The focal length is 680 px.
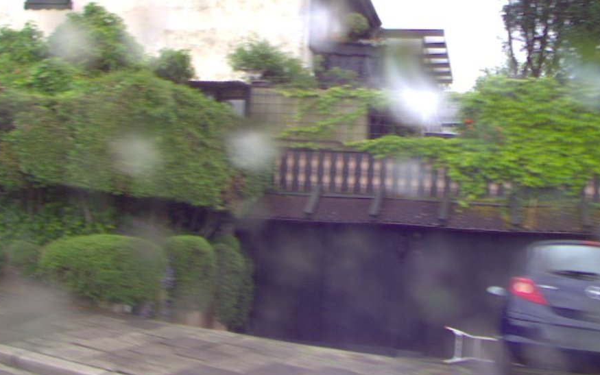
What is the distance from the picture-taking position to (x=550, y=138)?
34.2 ft

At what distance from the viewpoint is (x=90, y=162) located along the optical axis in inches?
334

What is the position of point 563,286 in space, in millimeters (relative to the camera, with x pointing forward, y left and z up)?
(5901, -2390, -863)

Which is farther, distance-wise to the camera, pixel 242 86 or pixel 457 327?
pixel 242 86

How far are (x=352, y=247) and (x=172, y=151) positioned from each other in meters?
3.57

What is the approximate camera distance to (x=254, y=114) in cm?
1192

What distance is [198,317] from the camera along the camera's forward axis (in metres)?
10.2

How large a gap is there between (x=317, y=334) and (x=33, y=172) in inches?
203

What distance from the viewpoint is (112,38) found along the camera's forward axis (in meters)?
10.5

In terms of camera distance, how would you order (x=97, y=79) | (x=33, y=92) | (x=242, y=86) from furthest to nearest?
1. (x=242, y=86)
2. (x=97, y=79)
3. (x=33, y=92)

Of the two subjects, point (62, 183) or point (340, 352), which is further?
point (340, 352)

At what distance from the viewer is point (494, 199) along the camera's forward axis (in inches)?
418

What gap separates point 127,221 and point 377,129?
36.2ft

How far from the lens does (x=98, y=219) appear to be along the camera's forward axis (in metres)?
9.11

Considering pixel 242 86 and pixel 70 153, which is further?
pixel 242 86

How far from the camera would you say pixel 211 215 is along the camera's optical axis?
464 inches

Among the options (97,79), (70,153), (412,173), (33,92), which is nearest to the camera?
(70,153)

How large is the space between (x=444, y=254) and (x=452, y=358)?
163cm

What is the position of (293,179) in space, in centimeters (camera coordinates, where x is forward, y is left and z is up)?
(1159, 8, 12)

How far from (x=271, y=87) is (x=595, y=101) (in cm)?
573

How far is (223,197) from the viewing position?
11.9m

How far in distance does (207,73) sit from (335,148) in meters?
4.17

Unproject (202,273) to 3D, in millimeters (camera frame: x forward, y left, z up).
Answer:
(9305, 1300, -1127)
